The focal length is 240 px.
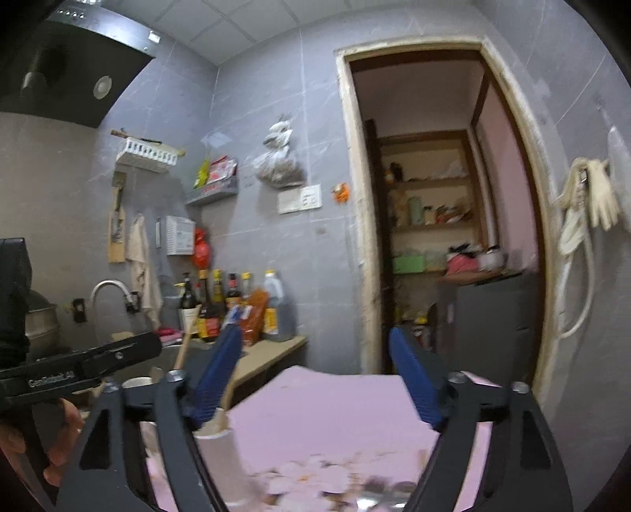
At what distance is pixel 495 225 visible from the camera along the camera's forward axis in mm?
1463

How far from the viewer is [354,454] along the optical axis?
255mm

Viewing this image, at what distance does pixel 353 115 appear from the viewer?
79.7cm

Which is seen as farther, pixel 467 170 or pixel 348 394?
pixel 467 170

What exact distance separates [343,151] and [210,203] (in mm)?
653

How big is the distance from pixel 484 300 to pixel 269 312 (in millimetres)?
951

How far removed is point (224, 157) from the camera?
3.272 feet

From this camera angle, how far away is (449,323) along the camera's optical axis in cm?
109.1

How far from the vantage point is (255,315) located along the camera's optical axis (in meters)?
0.807

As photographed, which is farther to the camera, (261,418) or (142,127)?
(142,127)

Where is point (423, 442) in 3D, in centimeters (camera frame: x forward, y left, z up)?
(24.9, -15.9, -25.8)

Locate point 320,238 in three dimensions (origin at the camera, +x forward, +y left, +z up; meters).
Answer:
(0.851, -0.025, 0.085)

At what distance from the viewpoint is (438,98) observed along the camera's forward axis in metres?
1.509

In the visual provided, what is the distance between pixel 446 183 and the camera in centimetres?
180.7

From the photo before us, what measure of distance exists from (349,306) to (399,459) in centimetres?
59.6

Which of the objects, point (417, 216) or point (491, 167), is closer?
point (491, 167)

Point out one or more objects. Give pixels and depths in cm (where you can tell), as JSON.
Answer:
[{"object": "cloth", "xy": [335, 414], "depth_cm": 36.3}, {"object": "holder", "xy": [221, 453], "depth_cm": 15.6}, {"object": "chopstick", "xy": [185, 347]}]

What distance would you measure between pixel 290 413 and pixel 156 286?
714 mm
